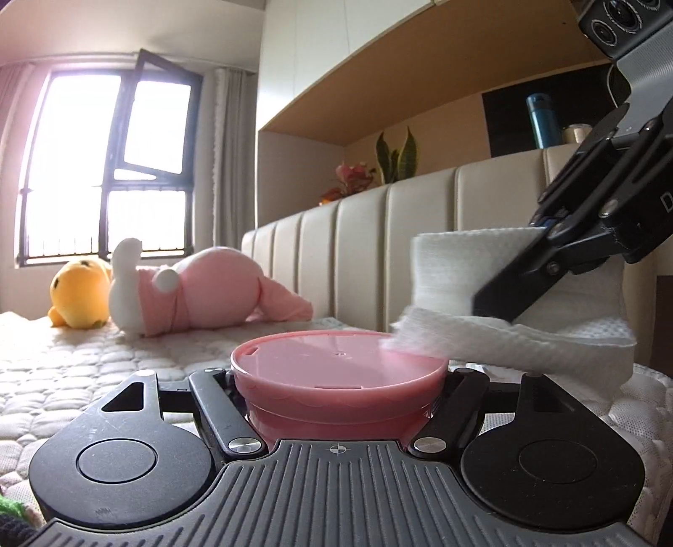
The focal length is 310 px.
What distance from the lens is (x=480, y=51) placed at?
72.4cm

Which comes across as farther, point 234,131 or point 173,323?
point 234,131

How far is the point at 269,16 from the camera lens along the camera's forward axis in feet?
4.42

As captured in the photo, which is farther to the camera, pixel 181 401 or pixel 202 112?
pixel 202 112

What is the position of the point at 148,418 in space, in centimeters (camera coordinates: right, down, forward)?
(-5.0, 3.7, 6.4)

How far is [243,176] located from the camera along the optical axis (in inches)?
80.35

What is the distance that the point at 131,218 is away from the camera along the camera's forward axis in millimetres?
1747

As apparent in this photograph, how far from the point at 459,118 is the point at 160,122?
197.7 cm

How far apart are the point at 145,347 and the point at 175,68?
2.25 metres

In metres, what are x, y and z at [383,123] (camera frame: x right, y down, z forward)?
(0.214, -0.717, 1.335)

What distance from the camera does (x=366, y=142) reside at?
59.12 inches

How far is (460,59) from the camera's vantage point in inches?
31.01

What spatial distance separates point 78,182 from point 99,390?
2018mm

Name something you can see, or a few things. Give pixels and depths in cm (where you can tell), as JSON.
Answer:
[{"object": "padded headboard", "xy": [379, 253], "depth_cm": 68.4}, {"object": "pink container", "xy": [337, 370]}, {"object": "folded white cloth", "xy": [519, 340]}, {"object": "window", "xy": [114, 168]}]

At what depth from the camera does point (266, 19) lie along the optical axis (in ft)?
4.54

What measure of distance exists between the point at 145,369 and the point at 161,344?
149 mm

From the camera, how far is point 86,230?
1532 millimetres

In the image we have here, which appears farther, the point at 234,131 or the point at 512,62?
the point at 234,131
